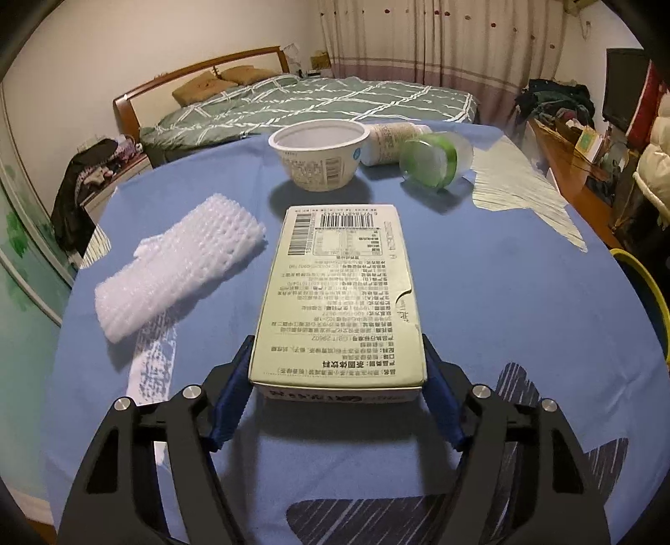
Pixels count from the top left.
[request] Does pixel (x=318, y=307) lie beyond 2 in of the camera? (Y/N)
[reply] Y
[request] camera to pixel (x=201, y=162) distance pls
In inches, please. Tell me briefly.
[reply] I'd estimate 11.5 in.
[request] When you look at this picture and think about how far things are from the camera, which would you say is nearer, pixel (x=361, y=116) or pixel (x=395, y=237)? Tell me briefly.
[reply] I'd say pixel (x=395, y=237).
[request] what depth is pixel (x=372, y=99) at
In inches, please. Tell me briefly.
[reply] It's 47.5 in away.
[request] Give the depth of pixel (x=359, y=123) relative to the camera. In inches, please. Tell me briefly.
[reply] About 8.9 in.
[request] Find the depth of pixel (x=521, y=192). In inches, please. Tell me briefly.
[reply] About 9.0 in.
